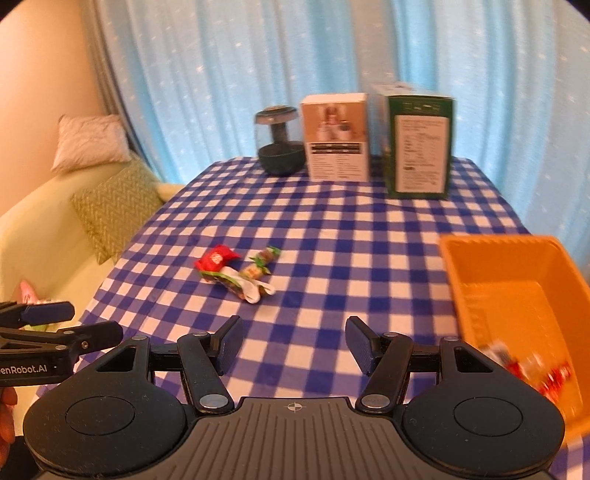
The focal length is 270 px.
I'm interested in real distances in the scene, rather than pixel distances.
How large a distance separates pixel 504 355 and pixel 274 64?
3.088 feet

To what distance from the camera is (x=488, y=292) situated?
305mm

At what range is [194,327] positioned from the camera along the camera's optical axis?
1.144ft

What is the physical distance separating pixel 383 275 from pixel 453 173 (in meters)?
0.40

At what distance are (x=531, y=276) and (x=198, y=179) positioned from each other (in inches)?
32.11

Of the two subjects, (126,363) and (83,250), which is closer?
(126,363)

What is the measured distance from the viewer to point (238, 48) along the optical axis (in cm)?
75.2

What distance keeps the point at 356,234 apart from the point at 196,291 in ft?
0.88

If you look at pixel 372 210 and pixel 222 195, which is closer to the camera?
pixel 372 210

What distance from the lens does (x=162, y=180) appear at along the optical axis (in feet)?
4.62

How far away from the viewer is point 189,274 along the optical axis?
1.417 ft

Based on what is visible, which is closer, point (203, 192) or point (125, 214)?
point (203, 192)

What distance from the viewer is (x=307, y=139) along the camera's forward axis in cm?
56.0

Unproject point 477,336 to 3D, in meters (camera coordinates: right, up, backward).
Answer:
(0.218, -0.095, -0.264)

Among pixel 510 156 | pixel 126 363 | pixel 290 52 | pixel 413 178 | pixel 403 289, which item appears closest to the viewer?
pixel 126 363

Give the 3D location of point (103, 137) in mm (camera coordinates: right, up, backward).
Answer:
(-976, 606, -1073)

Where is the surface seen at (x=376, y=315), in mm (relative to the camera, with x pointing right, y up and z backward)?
(101, -72, -322)

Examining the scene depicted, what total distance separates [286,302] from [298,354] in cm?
8.1

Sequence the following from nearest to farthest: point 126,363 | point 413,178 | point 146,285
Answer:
point 126,363
point 146,285
point 413,178

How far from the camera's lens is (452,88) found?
1.767 feet

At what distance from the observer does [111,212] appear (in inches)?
41.61

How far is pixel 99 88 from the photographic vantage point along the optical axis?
1.11 m

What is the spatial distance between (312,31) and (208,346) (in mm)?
891
